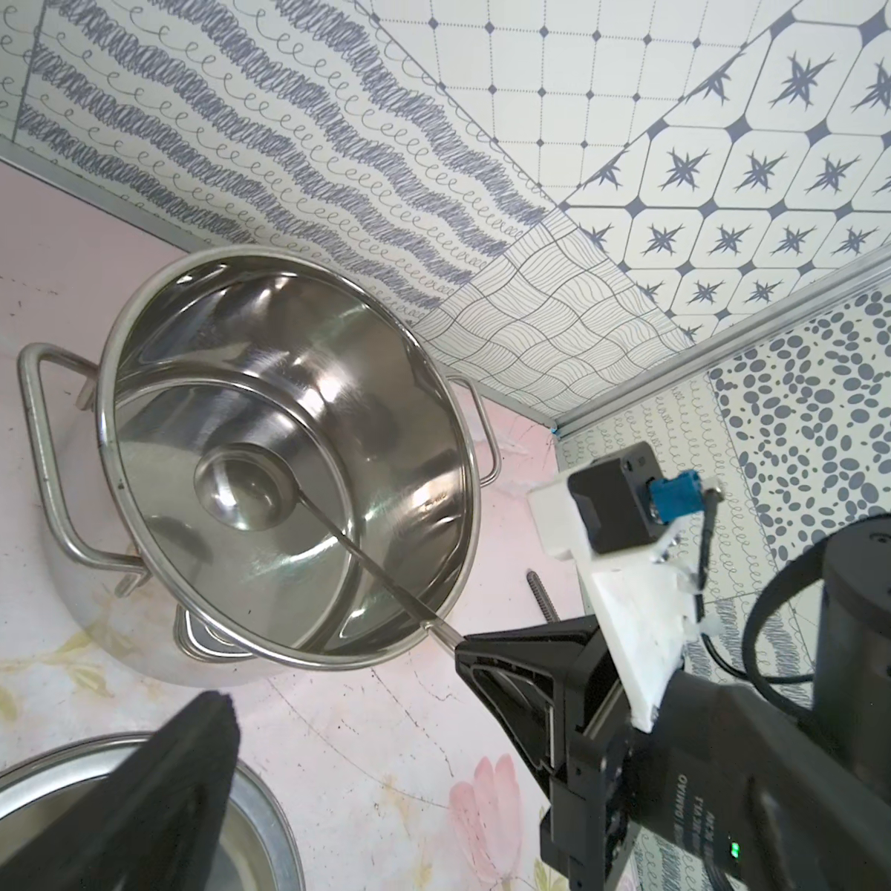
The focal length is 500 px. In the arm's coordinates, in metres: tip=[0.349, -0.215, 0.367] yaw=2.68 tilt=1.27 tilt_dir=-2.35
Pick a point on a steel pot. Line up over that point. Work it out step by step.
Steel pot: pixel (257, 350)
Where the gripper would land: (53, 811)
Gap right in the picture ≈ 0.002 m
Gap up in the picture ≈ 0.306 m
Picture right, in the arm's axes = (cos(yaw), sin(yaw)) = (cos(2.68), sin(2.68)) = (-0.895, 0.445)
Picture up, in the arm's axes = (-sin(yaw), cos(yaw)) = (-0.445, -0.895)
Move = gap right · picture right + gap up · picture up = 0.002 · (-0.895, 0.445) + 0.306 · (-0.445, -0.895) = (-0.138, -0.273) m
New position = tip + move = (0.349, -0.215) + (-0.138, -0.273) = (0.211, -0.488) m
Length of the move = √((-0.138)² + (-0.273)²) = 0.306 m
Already lined up (within 0.02 m)? 0.306 ≥ 0.02, so no
